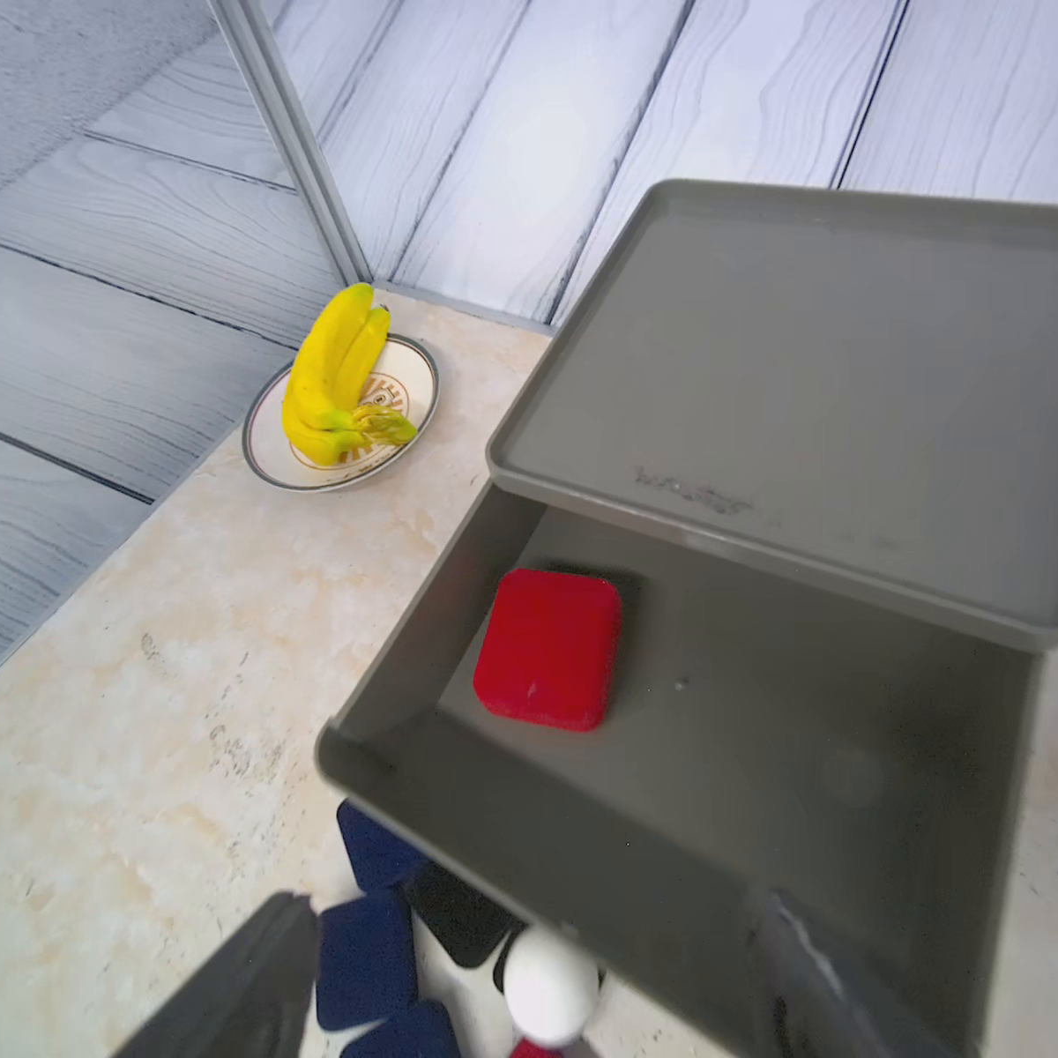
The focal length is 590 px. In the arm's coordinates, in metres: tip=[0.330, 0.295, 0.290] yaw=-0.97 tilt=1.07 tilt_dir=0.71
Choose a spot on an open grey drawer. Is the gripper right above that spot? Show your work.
Open grey drawer: at (611, 852)
Where the gripper would land: (624, 963)
Gap right in the image ~ 0.005 m, after correcting for the viewing angle (in raw pixels, the point is left of the landing spot)
Gap up in the image ~ 0.027 m
Image right, in the arm's axes = (cos(yaw), sin(yaw)) = (cos(-0.97), sin(-0.97)) = (0.565, -0.825)
Image up, in the arm's axes = (-sin(yaw), cos(yaw)) = (0.825, 0.565)
Move = gap right * image right + gap up * image up = 0.005 * (0.565, -0.825) + 0.027 * (0.825, 0.565) = (0.025, 0.011) m
Target = tip + move = (0.330, 0.295) + (0.025, 0.011) = (0.355, 0.306) m
Length of the move = sqrt(0.025**2 + 0.011**2) = 0.027 m
Lined up (within 0.02 m)? 0.027 >= 0.02, so no
